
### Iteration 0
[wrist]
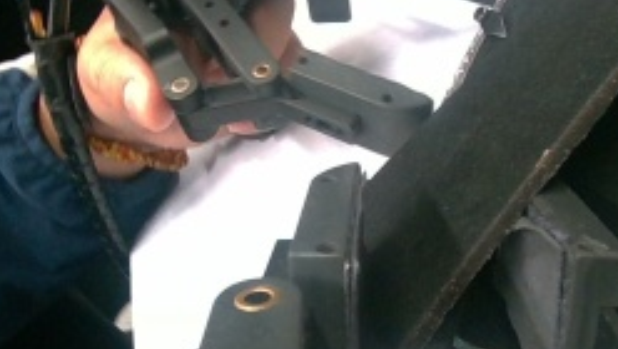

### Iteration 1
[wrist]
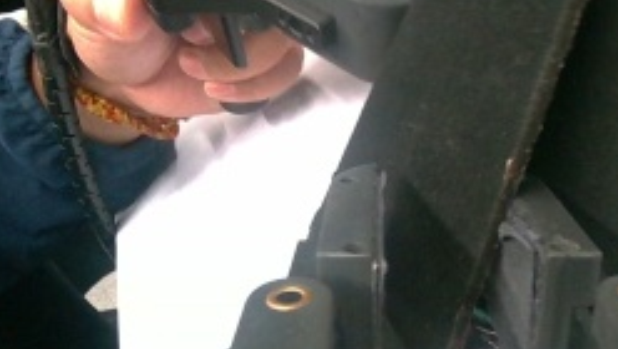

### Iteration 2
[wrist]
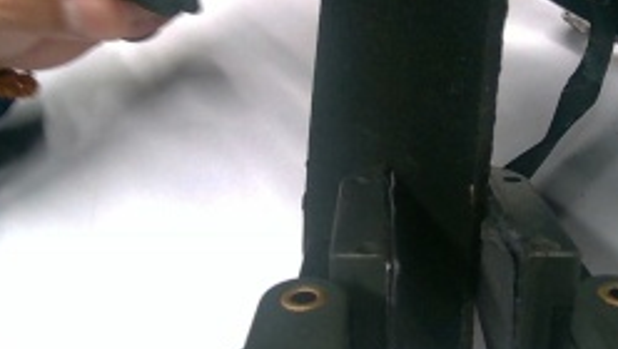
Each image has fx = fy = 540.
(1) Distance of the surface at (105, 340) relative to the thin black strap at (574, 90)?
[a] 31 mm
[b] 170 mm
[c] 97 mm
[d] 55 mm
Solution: b
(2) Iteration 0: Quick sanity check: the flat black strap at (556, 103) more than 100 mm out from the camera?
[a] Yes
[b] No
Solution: b
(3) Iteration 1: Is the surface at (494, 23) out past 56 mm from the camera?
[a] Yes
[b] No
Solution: a
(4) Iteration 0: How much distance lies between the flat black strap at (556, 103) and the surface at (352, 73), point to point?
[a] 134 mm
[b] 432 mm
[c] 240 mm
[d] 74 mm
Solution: d
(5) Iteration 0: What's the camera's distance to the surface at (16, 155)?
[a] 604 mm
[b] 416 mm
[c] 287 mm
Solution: c
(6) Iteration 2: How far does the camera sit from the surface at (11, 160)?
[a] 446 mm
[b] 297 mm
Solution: b
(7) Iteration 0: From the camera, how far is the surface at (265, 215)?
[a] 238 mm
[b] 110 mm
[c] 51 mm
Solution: a
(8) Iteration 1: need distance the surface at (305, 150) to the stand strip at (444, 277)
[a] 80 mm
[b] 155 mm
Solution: b
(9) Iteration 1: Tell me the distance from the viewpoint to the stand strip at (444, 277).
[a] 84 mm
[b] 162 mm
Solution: a
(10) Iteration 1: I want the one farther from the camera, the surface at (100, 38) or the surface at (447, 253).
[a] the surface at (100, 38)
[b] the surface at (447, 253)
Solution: a
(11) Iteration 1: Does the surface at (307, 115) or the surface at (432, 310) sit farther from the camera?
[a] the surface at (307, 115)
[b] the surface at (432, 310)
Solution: a
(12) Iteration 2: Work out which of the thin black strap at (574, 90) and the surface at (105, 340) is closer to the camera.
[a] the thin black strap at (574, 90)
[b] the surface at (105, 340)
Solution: a
